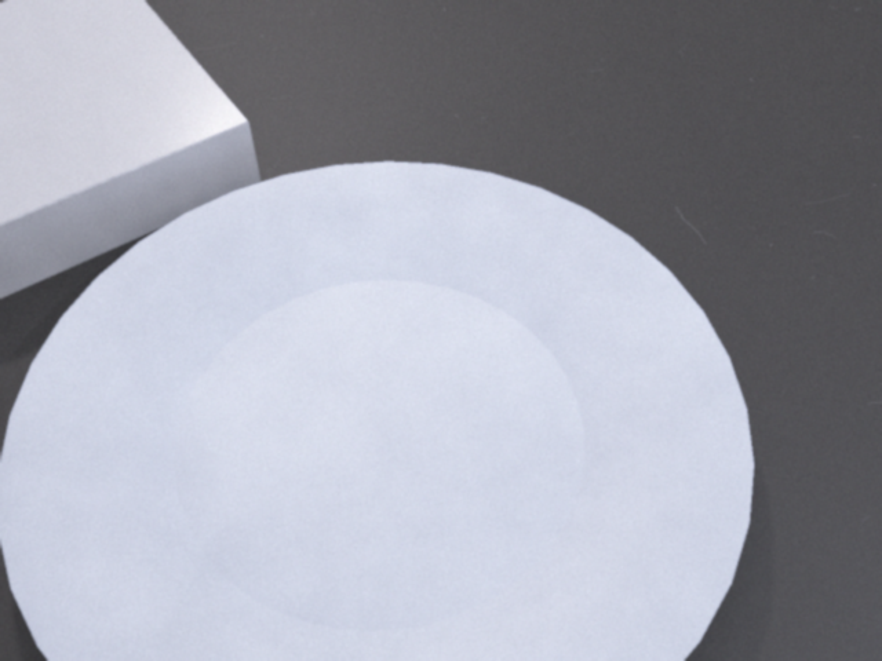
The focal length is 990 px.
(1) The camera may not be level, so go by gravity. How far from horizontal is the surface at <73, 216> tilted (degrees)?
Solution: 90 deg
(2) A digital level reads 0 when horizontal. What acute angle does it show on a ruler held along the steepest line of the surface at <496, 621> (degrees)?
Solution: 22 deg
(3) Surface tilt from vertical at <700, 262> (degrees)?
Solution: 90 deg
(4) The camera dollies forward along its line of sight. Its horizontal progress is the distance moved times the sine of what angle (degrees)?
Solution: 38 deg
